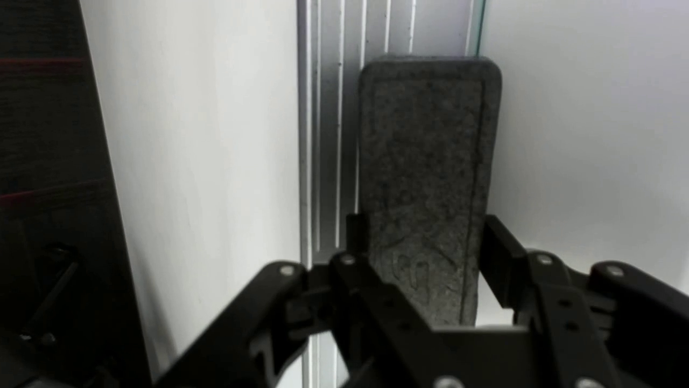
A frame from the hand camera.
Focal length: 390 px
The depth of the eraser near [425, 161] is 13.8 centimetres.
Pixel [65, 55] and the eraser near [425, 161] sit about 106.4 centimetres from each other.
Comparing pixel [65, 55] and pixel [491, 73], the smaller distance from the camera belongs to pixel [491, 73].
